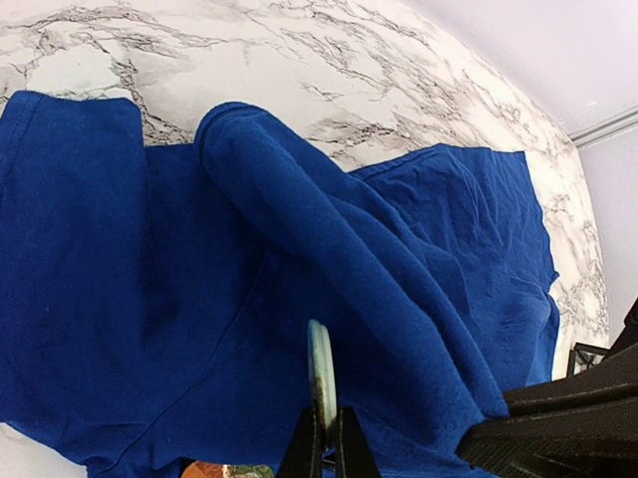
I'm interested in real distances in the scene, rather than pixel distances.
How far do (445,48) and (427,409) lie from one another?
1.387ft

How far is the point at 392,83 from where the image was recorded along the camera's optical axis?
27.7 cm

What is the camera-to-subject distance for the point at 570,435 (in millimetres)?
59

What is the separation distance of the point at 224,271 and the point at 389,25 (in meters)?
0.312

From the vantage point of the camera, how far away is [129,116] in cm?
14.7

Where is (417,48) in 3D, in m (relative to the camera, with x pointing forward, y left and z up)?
(0.319, -0.101, 0.218)

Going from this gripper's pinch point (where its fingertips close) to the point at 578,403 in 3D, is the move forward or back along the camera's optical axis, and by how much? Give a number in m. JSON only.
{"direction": "back", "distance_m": 0.027}

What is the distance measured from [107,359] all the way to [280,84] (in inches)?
7.77

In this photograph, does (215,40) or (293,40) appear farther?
(293,40)

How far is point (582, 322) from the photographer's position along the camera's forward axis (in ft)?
1.343

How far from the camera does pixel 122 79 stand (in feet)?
0.515

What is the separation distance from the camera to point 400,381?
3.47 inches

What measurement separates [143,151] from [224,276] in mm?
75

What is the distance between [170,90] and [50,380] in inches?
6.62

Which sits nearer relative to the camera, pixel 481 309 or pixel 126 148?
pixel 126 148

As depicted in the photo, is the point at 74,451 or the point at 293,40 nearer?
the point at 74,451

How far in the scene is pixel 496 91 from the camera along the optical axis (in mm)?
407

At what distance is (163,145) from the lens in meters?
0.163

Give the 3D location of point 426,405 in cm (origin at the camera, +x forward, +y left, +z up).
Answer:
(8.0, -2.7, -4.3)

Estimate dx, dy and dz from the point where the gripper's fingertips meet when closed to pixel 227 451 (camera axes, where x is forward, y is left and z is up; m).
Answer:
(0.040, 0.047, -0.044)

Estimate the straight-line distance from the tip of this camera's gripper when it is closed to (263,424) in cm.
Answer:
6.4

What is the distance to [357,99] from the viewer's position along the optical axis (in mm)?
247

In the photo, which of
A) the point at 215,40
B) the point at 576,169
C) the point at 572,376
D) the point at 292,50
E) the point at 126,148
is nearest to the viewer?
the point at 572,376

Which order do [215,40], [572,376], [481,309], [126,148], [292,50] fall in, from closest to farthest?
[572,376] → [126,148] → [215,40] → [292,50] → [481,309]

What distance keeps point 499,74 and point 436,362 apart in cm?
53.1

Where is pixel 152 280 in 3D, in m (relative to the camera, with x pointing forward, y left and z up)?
(0.141, 0.080, -0.016)

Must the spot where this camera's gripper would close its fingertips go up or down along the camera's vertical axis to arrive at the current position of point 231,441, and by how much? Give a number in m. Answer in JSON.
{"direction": "down", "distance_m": 0.039}
